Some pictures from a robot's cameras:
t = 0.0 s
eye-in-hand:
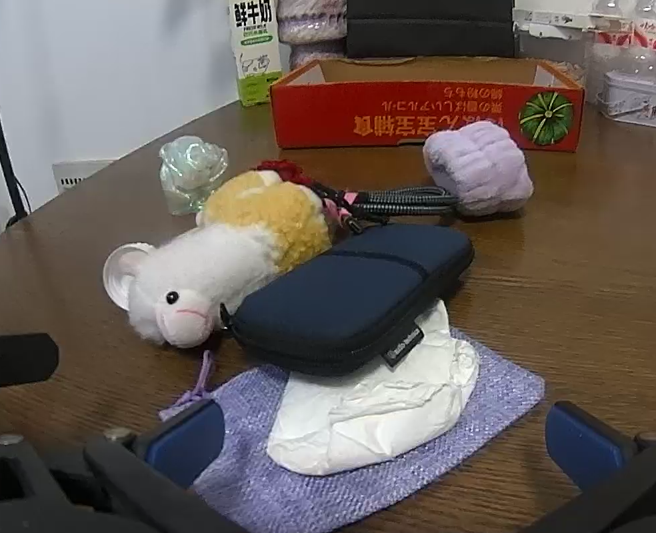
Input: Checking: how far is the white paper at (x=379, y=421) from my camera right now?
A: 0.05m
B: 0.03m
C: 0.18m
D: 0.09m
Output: C
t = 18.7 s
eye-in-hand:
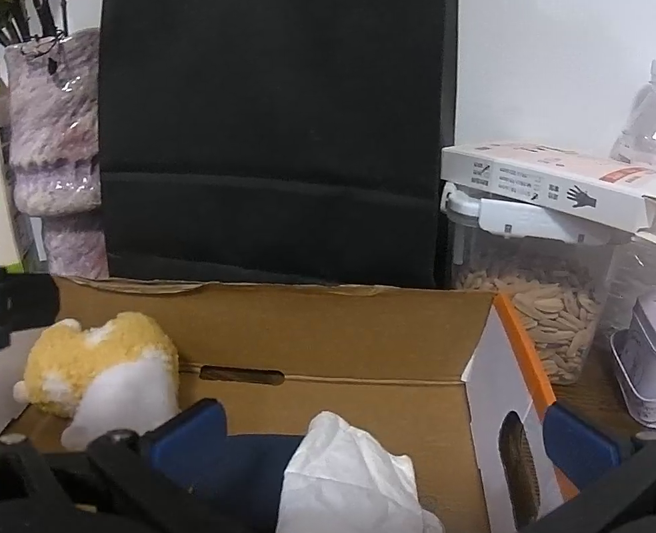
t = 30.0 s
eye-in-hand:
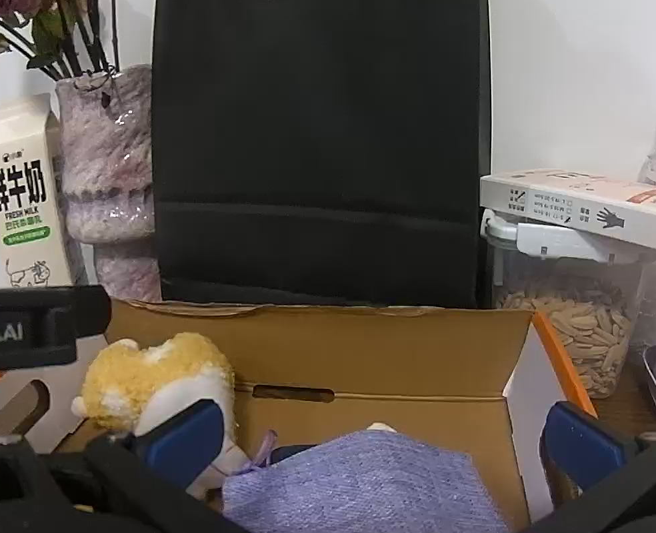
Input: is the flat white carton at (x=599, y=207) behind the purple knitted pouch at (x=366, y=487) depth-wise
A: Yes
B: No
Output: A
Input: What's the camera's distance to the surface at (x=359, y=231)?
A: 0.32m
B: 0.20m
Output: A
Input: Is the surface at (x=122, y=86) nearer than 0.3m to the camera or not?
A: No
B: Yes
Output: A
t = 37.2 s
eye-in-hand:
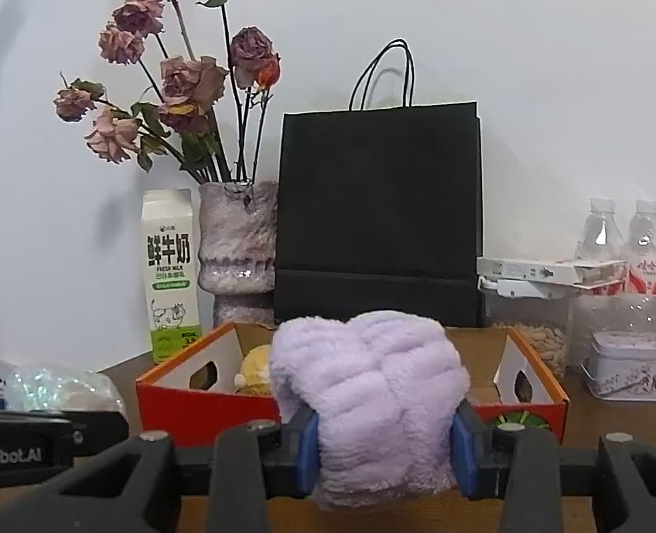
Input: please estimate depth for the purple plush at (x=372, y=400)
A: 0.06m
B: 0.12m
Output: B
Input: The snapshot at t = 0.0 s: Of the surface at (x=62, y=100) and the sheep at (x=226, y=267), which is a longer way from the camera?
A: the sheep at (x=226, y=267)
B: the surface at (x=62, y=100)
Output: B
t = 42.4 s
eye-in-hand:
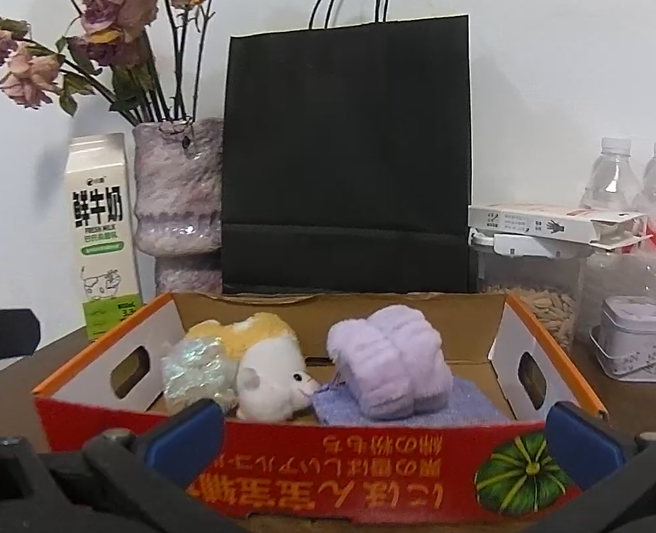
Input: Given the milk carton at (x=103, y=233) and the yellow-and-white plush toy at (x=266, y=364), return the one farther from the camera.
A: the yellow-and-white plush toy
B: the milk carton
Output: B
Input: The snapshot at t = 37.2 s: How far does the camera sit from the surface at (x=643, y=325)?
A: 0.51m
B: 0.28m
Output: A
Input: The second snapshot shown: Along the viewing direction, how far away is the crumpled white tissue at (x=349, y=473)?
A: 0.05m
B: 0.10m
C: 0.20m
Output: C
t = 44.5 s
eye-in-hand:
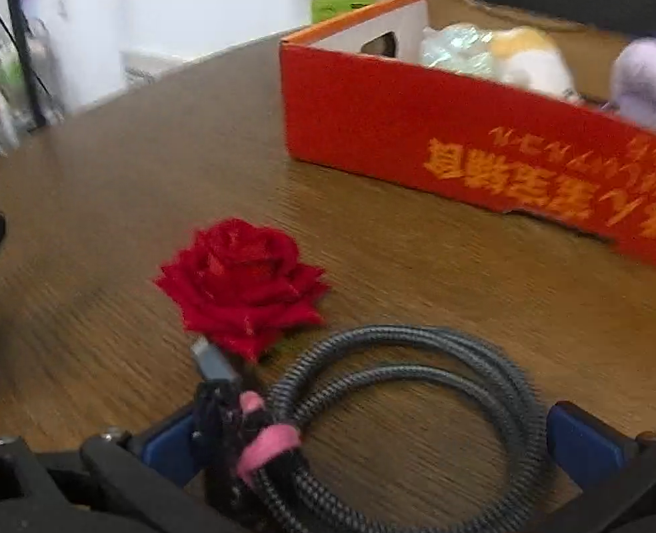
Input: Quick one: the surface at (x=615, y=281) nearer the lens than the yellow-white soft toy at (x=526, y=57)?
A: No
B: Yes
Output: B
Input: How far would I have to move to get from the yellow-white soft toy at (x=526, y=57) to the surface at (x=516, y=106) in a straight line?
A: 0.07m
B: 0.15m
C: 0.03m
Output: B
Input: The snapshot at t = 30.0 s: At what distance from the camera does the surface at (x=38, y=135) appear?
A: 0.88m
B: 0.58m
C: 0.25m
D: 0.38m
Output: D
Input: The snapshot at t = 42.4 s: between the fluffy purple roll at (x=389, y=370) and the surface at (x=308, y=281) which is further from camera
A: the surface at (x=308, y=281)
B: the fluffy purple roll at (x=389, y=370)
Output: A
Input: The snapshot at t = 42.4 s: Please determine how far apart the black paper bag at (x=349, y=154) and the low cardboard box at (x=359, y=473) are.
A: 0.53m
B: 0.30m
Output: B
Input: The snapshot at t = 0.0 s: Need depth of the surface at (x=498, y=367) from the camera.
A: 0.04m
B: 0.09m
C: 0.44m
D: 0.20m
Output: D
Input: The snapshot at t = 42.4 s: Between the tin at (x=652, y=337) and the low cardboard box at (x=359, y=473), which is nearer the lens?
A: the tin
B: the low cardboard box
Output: B
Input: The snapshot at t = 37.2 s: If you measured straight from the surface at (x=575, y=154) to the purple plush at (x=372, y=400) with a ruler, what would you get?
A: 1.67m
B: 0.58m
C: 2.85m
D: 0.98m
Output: B
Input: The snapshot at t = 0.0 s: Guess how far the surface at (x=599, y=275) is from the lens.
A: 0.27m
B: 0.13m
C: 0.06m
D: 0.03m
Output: A
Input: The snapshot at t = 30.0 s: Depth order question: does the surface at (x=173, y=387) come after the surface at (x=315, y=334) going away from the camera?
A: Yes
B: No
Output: B
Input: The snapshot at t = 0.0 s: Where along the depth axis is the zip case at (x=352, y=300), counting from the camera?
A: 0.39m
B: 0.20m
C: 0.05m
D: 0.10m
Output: B
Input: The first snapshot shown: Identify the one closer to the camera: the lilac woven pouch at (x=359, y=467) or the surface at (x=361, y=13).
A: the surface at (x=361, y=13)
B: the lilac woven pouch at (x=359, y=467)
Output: B
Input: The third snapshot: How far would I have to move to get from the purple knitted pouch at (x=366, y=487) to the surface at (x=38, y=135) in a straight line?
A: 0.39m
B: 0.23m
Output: A
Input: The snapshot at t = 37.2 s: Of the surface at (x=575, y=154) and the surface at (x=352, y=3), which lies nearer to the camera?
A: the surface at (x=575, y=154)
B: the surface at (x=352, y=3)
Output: A
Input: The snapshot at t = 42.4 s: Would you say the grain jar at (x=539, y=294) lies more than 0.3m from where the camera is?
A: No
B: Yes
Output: B
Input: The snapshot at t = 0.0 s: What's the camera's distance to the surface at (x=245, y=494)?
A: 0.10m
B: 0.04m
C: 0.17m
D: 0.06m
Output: C
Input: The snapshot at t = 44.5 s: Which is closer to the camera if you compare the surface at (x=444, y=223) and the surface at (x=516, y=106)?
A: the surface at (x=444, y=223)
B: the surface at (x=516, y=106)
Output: B
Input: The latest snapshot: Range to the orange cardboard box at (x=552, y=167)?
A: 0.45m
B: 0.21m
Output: B
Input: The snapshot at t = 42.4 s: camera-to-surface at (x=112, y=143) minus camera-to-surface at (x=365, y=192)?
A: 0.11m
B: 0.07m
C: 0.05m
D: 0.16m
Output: B
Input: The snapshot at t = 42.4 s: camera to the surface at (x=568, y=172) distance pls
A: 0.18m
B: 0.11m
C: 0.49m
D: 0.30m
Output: C
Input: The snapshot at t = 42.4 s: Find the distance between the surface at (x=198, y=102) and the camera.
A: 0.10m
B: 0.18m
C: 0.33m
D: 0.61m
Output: D
